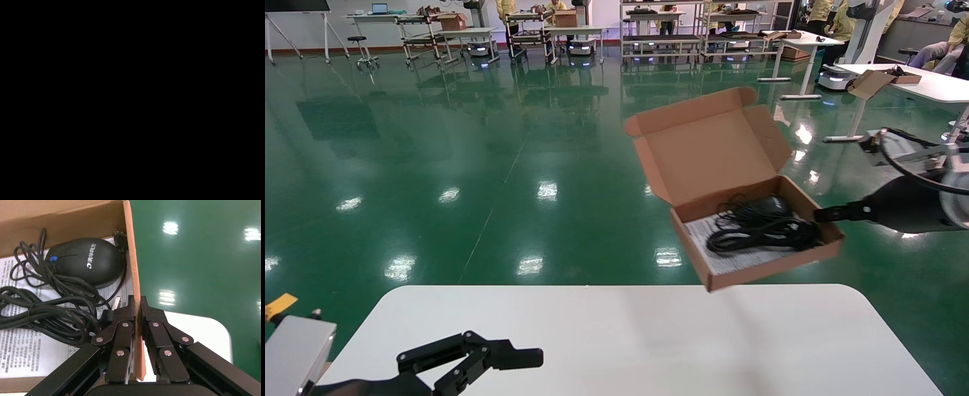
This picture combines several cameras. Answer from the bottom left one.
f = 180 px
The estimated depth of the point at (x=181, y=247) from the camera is 1129mm.
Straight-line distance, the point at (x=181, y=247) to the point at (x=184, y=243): 40mm.
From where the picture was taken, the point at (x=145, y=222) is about 1173mm away.
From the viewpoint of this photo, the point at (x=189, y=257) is 1115mm away.
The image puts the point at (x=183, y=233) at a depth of 1157mm.
